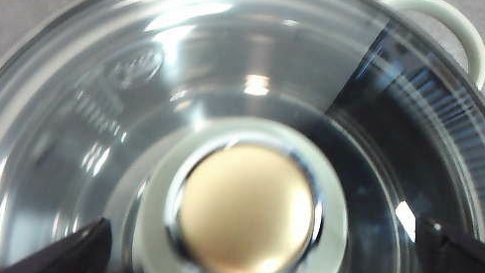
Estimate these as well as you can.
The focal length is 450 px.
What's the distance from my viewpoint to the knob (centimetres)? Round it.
12 centimetres.
